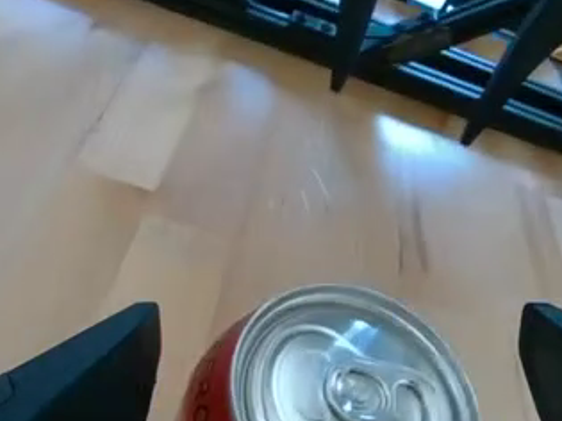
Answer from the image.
Between the point at x=47, y=255 and the point at x=473, y=152, which is nearer the lens?
Answer: The point at x=47, y=255
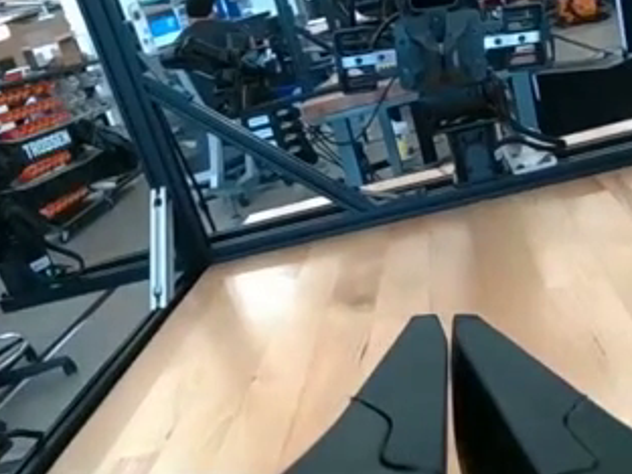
Between the point at x=308, y=120 and the point at x=436, y=402, which is nearer the lens?
Answer: The point at x=436, y=402
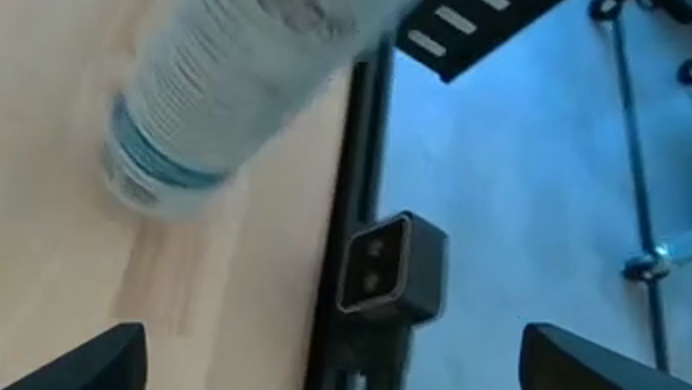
Between the point at x=291, y=41 and the point at x=227, y=275, which is nearer the lens?
Answer: The point at x=291, y=41
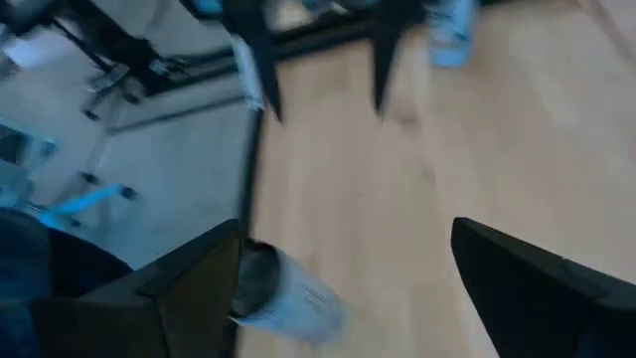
Between the point at x=538, y=253 and the point at x=79, y=82, which is nearer the lens?
Answer: The point at x=538, y=253
